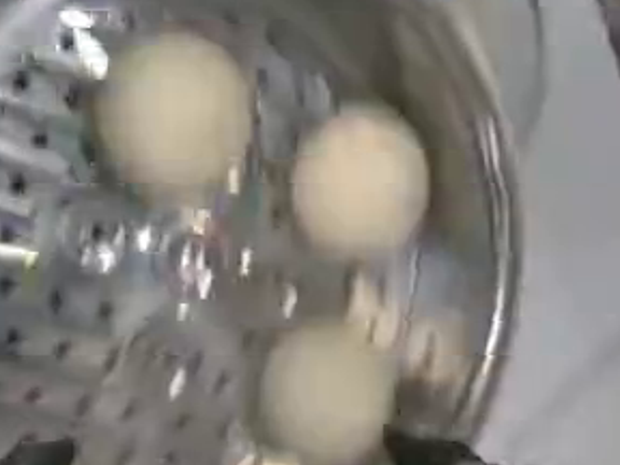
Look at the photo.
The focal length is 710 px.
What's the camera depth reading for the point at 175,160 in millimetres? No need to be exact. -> around 306 mm
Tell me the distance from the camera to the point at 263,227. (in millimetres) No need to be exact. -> around 372 mm
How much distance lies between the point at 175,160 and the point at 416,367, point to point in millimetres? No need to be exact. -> around 175 mm
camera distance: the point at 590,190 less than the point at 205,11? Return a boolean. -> false
